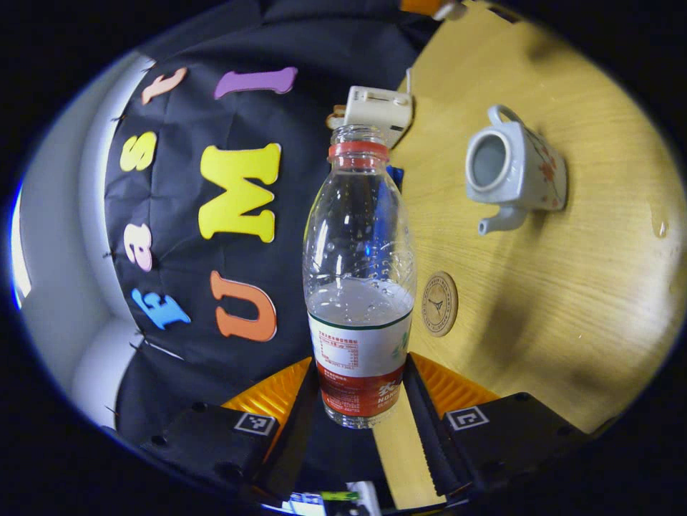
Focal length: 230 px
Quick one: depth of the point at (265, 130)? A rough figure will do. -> 0.58 m
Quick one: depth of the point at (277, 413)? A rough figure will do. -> 0.08 m
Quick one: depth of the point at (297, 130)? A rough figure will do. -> 0.58 m
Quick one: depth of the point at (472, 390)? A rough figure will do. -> 0.08 m
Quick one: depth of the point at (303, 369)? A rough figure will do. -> 0.12 m
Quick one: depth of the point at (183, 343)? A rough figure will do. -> 0.82 m
